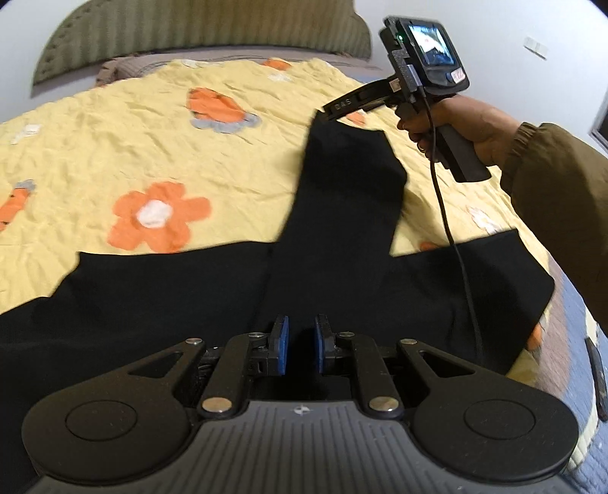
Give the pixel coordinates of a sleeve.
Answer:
[562, 213]

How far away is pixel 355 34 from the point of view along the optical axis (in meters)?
1.37

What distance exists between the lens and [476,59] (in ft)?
3.58

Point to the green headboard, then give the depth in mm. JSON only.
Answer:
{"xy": [190, 38], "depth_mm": 865}

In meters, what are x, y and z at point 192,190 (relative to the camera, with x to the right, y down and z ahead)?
(-0.099, -0.057, 0.242)

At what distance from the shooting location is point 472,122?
203mm

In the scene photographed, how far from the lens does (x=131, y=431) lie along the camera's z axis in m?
0.04

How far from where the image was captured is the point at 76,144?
0.26 meters

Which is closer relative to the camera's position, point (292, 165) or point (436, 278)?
point (436, 278)

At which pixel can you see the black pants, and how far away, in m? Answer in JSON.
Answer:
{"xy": [342, 266], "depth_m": 0.216}

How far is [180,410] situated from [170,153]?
0.951 feet

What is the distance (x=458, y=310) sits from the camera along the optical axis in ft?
0.69

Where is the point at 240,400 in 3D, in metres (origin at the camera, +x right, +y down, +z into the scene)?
(-0.015, 0.036, 0.061)

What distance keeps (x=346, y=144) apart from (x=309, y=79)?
381 millimetres

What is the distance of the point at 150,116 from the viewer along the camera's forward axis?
1.071 feet

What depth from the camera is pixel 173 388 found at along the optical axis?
0.06 m

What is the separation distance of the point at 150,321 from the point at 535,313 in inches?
14.70

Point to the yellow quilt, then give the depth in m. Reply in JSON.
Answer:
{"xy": [114, 152], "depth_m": 0.259}

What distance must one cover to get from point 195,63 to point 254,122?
384mm

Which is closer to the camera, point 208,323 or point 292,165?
point 208,323
